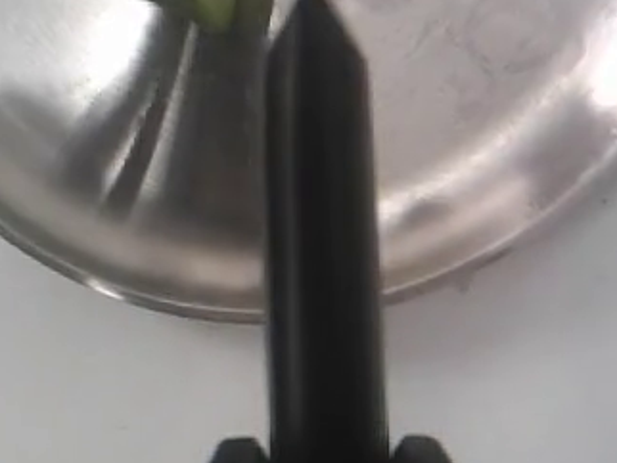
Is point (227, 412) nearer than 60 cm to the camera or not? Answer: yep
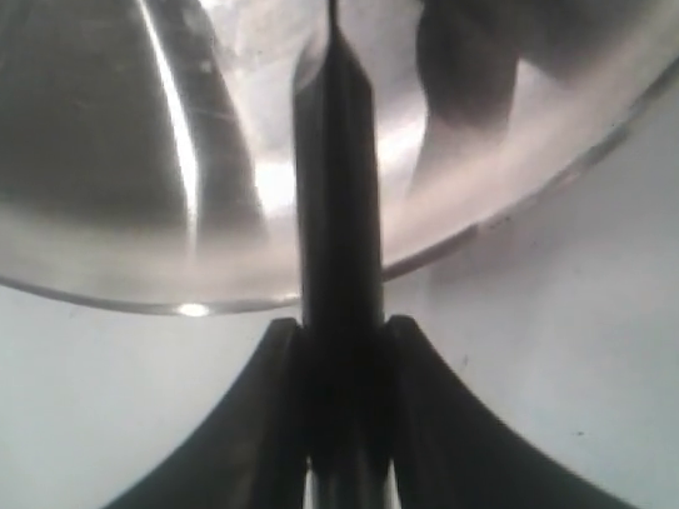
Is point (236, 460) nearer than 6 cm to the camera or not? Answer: nope
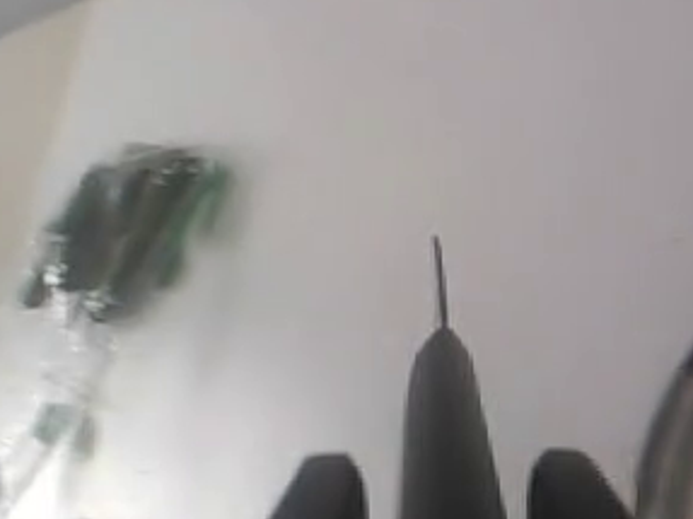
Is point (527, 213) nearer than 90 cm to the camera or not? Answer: yep
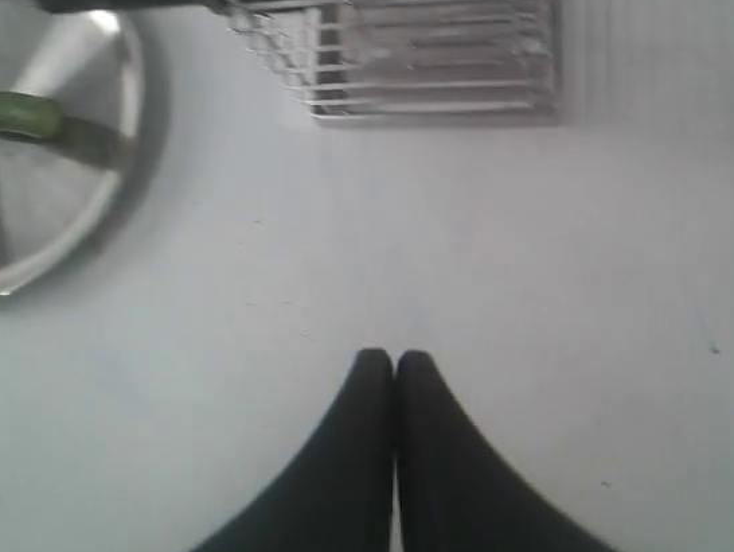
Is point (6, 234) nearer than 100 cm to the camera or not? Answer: yep
